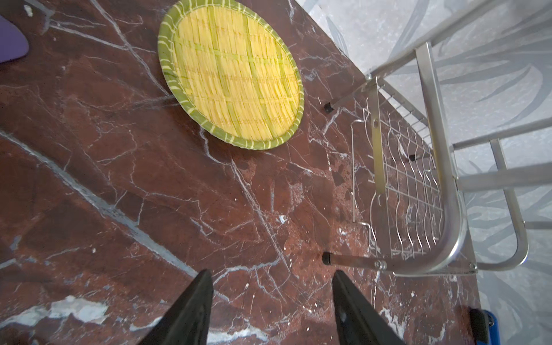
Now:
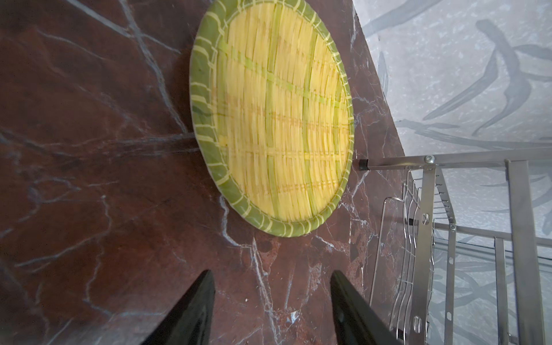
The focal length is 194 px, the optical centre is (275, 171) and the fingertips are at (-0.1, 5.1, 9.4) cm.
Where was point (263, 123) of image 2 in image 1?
[218, 82]
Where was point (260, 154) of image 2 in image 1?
[220, 101]
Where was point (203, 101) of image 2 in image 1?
[169, 68]
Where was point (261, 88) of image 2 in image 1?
[211, 61]
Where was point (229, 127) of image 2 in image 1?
[192, 84]
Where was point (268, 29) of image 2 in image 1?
[206, 23]
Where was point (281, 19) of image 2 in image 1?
[215, 14]
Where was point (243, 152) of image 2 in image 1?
[206, 99]
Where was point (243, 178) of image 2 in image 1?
[209, 113]
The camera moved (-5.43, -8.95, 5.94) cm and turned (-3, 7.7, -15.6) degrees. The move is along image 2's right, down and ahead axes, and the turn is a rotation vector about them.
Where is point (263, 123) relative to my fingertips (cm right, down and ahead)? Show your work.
Same point in image 1: (218, 82)
Lens distortion: small
Without the rotation = (218, 82) rotated by (3, -7.7, 15.6) degrees = (217, 49)
Parallax in y = 49 − 123 = -74 px
Pixels from centre = 49 − 171 = -122 px
Depth = (focal length × move down − pixels from centre × move ahead) ÷ parallax = (194 × (-8.95) − (-122) × 5.94) ÷ (-74) = (-1736.3 − (-724.68)) ÷ (-74) = -1011.62 ÷ (-74) = 13.7 cm
Right of the camera ≈ -0.8 cm
Down from the camera ≈ -3.2 cm
Offset = (right, down, depth) − fingertips = (-0.8, -3.2, 13.7) − (-0.1, 5.1, 9.4) = (-0.7, -8.3, 4.3) cm
Between the fingers? no
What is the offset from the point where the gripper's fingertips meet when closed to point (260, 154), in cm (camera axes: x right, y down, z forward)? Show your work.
Same point in image 1: (220, 101)
Lens distortion: small
Without the rotation = (220, 101) rotated by (3, -7.7, 15.6) degrees = (213, 69)
Parallax in y = 69 − 154 = -85 px
Pixels from centre = 69 − 171 = -102 px
Depth = (focal length × move down − pixels from centre × move ahead) ÷ parallax = (194 × (-8.95) − (-102) × 5.94) ÷ (-85) = (-1736.3 − (-605.88)) ÷ (-85) = -1130.42 ÷ (-85) = 13.3 cm
Right of the camera = (x − centre x) × depth ÷ focal length = (260 − 275) × 13.3 ÷ 194 = -1.0 cm
Down from the camera = (y − centre y) × depth ÷ focal length = (154 − 171) × 13.3 ÷ 194 = -1.2 cm
Offset = (right, down, depth) − fingertips = (-1.0, -1.2, 13.3) − (-0.1, 5.1, 9.4) = (-0.9, -6.3, 3.9) cm
Between the fingers? no
